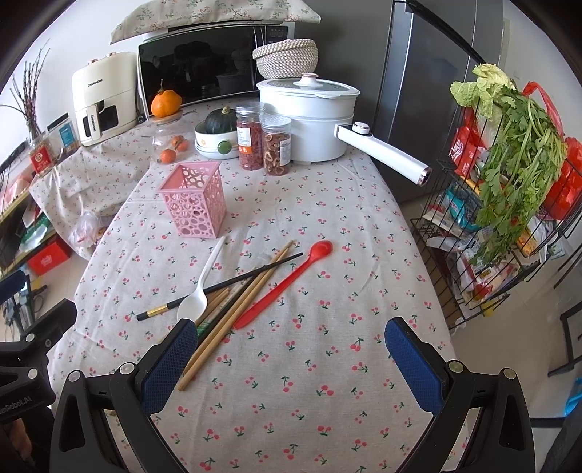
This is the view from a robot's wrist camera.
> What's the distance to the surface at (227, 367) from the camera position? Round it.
22 centimetres
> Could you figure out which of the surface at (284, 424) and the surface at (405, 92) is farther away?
The surface at (405, 92)
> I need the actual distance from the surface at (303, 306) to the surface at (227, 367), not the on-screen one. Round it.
12 centimetres
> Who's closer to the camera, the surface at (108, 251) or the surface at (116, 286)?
The surface at (116, 286)
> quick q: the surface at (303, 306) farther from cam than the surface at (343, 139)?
No
